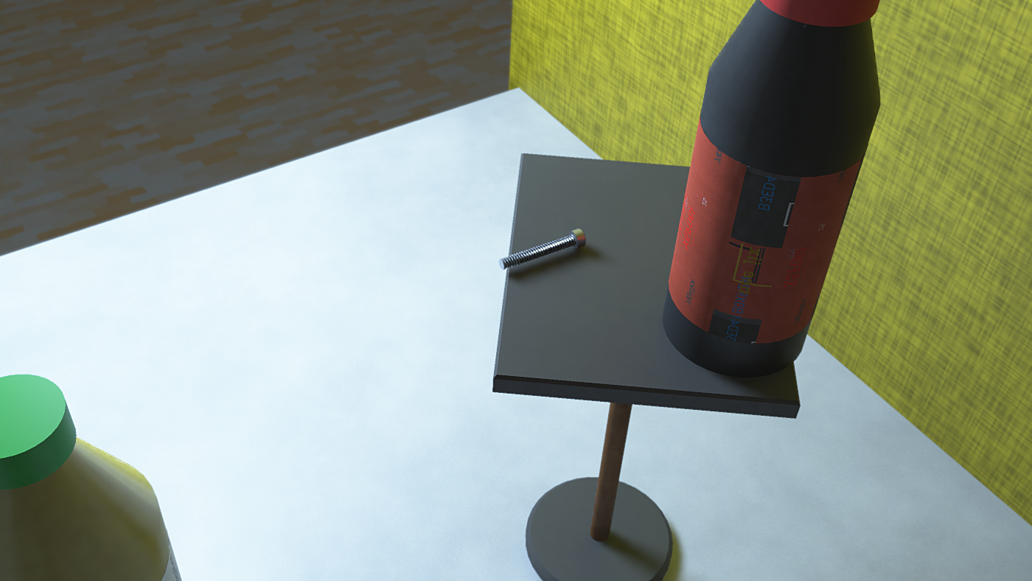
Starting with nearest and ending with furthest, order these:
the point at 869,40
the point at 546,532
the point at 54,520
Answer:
the point at 869,40, the point at 54,520, the point at 546,532

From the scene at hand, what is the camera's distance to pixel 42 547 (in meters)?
0.30

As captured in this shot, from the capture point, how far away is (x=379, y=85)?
213.3cm

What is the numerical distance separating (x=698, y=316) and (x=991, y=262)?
0.679 ft

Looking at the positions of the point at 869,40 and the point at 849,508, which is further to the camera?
the point at 849,508

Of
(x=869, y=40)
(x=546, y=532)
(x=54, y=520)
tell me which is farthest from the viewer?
(x=546, y=532)

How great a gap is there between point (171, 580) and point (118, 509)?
0.139 feet

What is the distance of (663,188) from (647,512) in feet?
0.53

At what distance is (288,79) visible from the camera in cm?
213.4

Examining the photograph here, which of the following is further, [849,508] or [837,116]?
[849,508]

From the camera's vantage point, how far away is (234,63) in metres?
2.17

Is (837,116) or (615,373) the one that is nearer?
(837,116)

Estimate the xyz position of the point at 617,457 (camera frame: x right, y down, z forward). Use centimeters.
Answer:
(4.0, 6.6, 43.4)

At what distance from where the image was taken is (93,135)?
197.3 cm

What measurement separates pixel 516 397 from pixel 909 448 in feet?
0.63

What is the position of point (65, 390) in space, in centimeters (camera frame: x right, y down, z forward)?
(-22.0, 4.9, 53.4)

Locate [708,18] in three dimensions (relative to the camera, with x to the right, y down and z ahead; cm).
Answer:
(9.9, -14.0, 56.2)

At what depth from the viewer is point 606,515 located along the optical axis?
1.510 ft

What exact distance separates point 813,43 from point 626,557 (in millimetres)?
270

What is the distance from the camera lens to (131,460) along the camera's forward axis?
0.50 m

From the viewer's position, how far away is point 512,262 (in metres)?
0.36

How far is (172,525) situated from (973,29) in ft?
1.29

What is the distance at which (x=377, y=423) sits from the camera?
1.729 ft
